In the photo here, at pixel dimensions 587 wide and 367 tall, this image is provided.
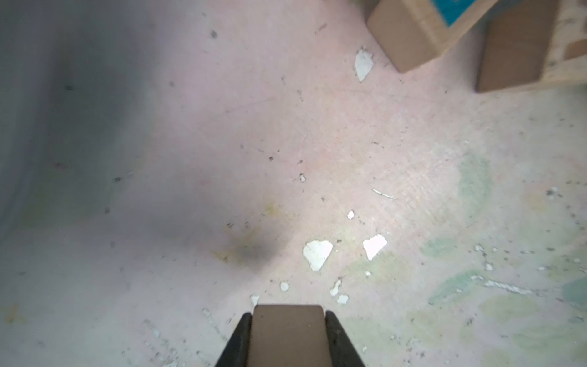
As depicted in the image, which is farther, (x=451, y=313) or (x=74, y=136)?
(x=451, y=313)

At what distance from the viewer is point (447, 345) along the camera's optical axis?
0.478 feet

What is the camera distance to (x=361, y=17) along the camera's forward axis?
9.9 centimetres

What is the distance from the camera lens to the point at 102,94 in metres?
0.106

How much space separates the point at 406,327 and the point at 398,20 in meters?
0.165

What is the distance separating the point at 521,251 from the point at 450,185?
0.063 metres

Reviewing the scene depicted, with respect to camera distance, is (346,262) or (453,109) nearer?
(453,109)

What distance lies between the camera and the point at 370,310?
0.138 meters

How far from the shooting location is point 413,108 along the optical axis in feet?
0.355

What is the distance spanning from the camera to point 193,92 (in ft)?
0.349

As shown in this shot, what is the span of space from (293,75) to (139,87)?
7.7 cm

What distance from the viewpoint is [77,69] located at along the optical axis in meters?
0.104

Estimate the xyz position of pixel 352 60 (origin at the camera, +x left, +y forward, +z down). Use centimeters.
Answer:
(-2.7, 10.3, -5.4)

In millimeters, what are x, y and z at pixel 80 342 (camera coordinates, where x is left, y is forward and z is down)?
(162, 149, 113)

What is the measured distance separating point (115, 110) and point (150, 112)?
1.8 cm

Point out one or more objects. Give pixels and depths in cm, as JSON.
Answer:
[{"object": "wood block", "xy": [287, 342], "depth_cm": 7.3}]

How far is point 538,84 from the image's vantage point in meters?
0.085
